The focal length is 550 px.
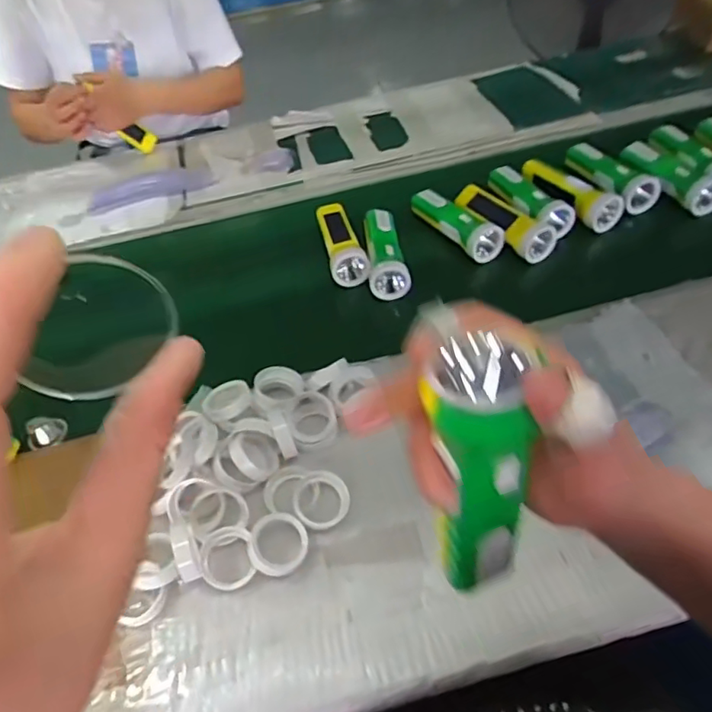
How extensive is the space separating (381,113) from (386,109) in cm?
2.7

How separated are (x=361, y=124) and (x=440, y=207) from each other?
376 millimetres

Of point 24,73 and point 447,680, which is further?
point 24,73

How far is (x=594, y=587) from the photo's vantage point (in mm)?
470

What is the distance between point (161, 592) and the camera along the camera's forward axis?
0.493m

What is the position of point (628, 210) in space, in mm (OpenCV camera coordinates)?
(391, -208, 792)

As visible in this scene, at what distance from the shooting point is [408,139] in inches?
40.01

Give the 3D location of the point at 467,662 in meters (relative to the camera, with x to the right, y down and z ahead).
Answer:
(0.088, 0.242, 0.436)

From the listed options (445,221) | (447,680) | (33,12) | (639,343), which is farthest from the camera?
(33,12)

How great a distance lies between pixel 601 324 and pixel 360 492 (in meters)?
0.347

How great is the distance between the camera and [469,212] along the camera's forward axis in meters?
0.807

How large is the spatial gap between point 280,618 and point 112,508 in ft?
1.228

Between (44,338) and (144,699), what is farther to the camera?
(44,338)

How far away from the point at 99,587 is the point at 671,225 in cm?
99.0

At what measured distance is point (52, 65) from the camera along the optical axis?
109.0cm

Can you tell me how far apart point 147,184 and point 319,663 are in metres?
0.872

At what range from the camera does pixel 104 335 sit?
0.862 meters

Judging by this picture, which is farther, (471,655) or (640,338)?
(640,338)

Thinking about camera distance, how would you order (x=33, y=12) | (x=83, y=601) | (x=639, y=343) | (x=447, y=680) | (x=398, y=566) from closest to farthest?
(x=83, y=601)
(x=447, y=680)
(x=398, y=566)
(x=639, y=343)
(x=33, y=12)

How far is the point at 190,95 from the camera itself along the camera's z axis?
3.637 ft

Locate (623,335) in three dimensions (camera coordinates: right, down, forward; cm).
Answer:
(30.7, -2.3, 63.3)

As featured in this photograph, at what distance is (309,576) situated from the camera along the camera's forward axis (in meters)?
0.492

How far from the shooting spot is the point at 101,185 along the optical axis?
1029 millimetres
